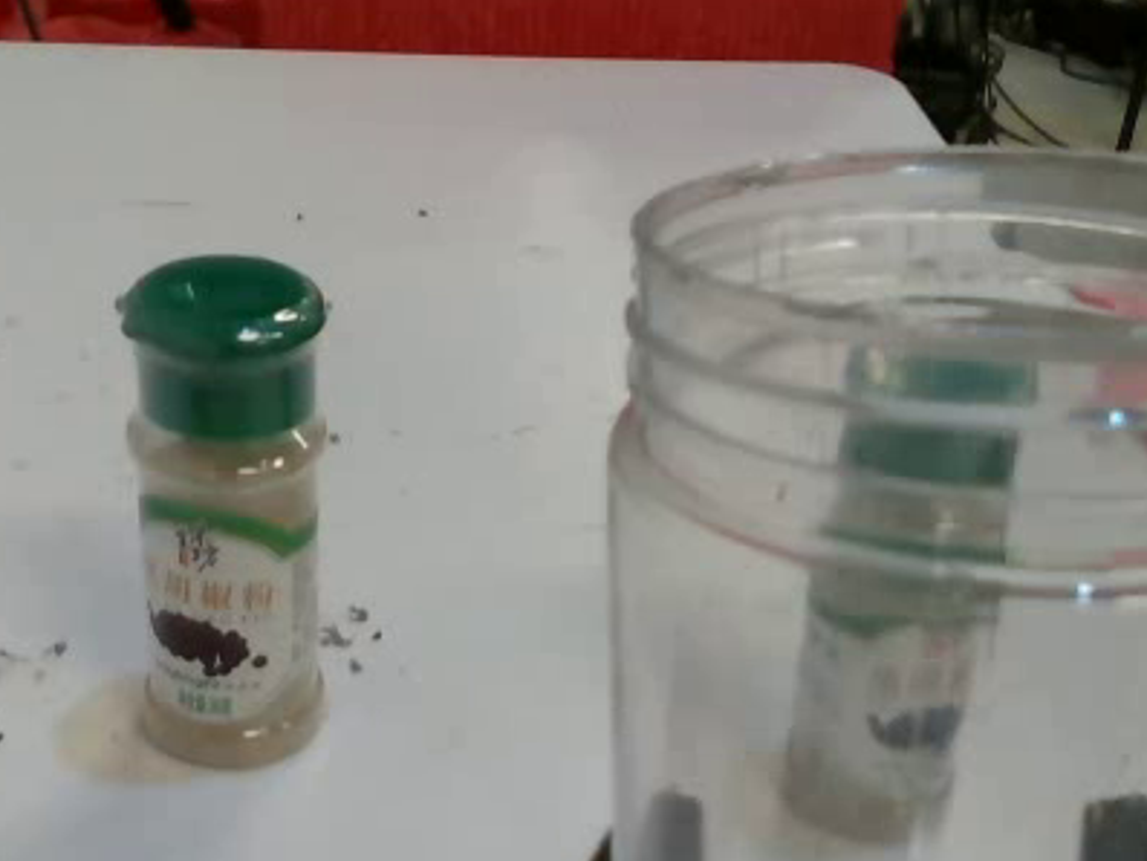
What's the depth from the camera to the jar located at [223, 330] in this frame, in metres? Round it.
It's about 0.32 m away.
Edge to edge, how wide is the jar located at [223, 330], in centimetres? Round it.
Roughly 3 cm.
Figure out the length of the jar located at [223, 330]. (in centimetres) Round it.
My estimate is 11 cm.
